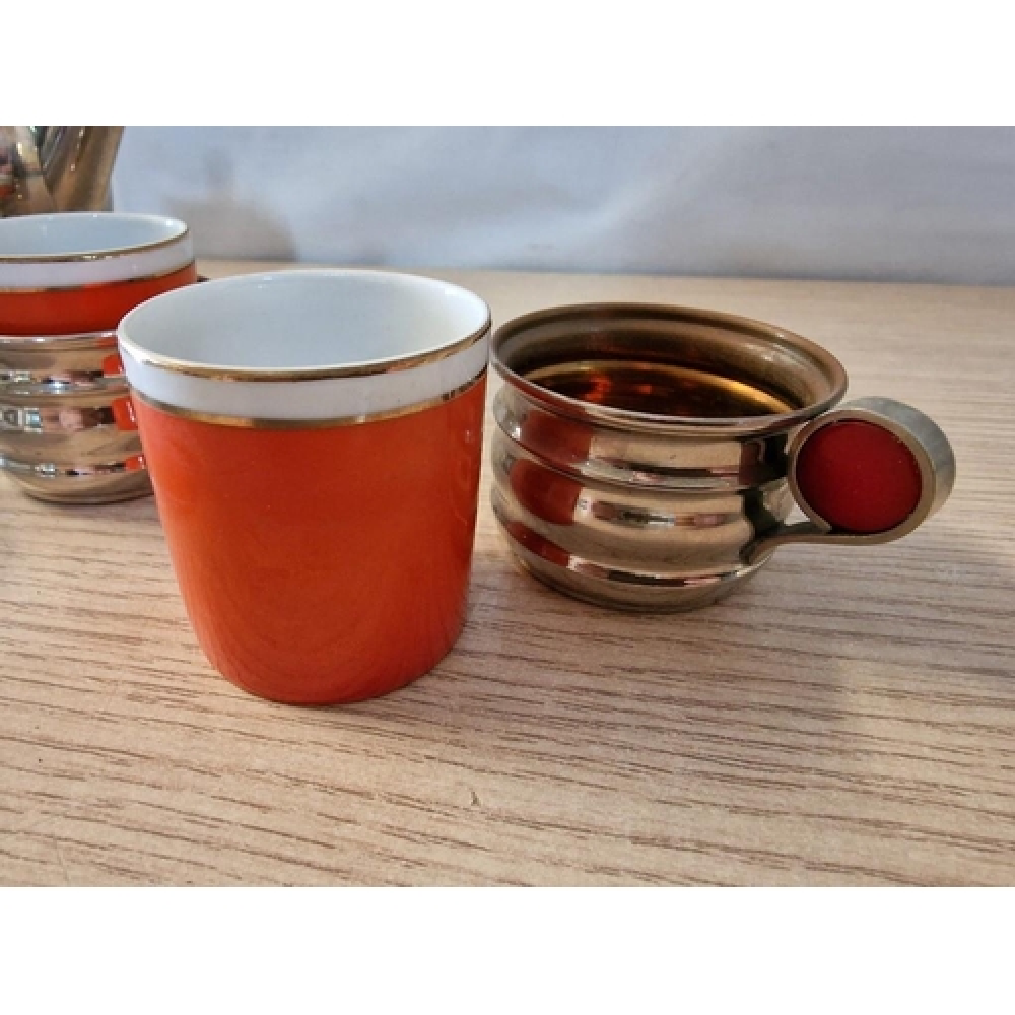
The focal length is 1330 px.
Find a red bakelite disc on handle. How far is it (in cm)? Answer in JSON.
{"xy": [859, 478], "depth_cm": 23.2}
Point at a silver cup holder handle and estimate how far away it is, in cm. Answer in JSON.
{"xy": [863, 476], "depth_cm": 23.1}
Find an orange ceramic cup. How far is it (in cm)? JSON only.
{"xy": [317, 469], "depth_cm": 20.8}
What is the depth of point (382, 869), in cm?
20.5
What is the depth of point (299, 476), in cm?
20.8
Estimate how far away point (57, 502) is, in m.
0.295
